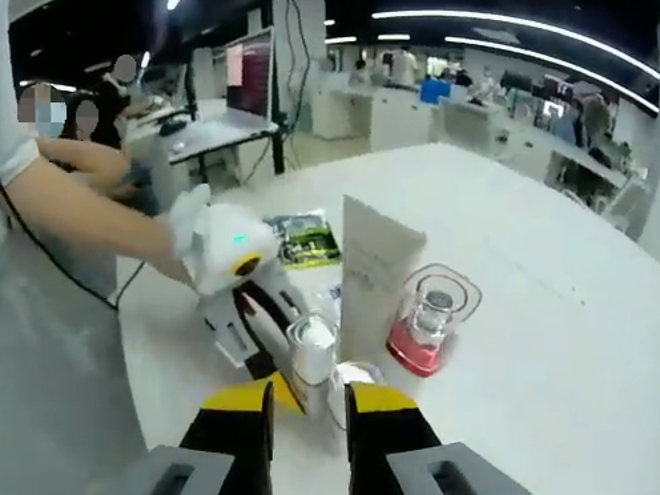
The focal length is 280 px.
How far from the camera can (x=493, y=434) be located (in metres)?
0.20

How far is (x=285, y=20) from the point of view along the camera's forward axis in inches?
123.41

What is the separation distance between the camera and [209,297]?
0.716 ft

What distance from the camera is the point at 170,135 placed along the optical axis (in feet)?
2.19

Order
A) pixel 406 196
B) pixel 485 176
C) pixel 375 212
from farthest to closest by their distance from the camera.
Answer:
pixel 485 176, pixel 406 196, pixel 375 212

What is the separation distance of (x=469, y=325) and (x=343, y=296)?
211mm

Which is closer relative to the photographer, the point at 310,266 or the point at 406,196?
the point at 310,266

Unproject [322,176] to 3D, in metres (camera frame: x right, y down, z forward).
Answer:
(-0.017, -0.179, 0.696)

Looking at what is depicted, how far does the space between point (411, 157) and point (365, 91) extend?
101.51 inches

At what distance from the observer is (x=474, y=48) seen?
3.56m

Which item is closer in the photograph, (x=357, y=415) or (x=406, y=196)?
(x=357, y=415)

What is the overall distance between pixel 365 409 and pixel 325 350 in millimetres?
79

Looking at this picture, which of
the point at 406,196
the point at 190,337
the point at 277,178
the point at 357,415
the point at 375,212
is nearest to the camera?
the point at 357,415

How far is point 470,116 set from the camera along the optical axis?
1602mm

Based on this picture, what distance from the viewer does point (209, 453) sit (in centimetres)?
5.5

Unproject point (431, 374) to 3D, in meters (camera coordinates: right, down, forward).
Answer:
(0.059, 0.071, 0.142)

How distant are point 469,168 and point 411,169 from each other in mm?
229

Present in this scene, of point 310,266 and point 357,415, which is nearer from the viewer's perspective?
point 357,415

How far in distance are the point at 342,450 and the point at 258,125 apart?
64.7 centimetres

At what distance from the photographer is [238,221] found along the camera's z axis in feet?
0.63

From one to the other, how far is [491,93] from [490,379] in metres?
5.25

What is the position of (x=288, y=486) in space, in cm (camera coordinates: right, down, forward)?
(-3.1, 19.8, 17.0)

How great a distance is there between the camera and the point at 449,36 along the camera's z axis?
3.58m
